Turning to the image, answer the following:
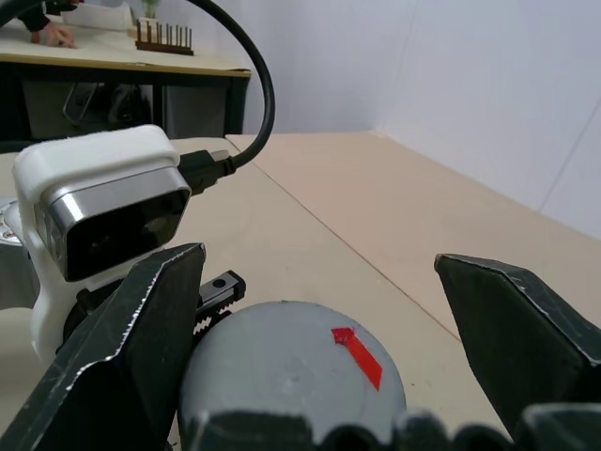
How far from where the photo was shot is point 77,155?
0.11 m

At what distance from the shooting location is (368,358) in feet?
0.29

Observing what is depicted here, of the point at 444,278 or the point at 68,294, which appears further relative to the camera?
the point at 68,294

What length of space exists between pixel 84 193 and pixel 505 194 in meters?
0.70

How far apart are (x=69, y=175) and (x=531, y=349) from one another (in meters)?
0.12

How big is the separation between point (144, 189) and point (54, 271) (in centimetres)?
5.5

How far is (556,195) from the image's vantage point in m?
0.59

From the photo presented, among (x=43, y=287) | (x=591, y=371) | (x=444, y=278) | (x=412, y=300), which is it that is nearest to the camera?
(x=591, y=371)

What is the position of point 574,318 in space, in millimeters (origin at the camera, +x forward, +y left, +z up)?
(64, -49, -17)

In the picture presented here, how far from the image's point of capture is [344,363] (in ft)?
0.28

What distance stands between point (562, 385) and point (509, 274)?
0.02 metres

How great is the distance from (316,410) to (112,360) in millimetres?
38

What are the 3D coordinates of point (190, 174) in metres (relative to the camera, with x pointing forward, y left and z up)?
(0.149, 0.042, 0.020)

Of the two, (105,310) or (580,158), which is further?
(580,158)

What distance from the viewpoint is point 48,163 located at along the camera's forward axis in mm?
105

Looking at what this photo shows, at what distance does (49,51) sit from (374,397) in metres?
1.33

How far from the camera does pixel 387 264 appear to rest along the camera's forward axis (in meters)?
0.41

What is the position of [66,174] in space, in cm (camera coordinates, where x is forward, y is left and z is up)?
(10.6, 6.6, 1.4)

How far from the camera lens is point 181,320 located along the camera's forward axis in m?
0.08

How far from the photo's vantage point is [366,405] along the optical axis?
0.07 meters

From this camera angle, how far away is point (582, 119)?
55.0cm

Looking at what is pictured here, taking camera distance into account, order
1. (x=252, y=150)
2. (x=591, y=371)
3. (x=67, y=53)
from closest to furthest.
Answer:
(x=591, y=371), (x=252, y=150), (x=67, y=53)

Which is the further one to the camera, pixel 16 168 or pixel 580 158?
pixel 580 158
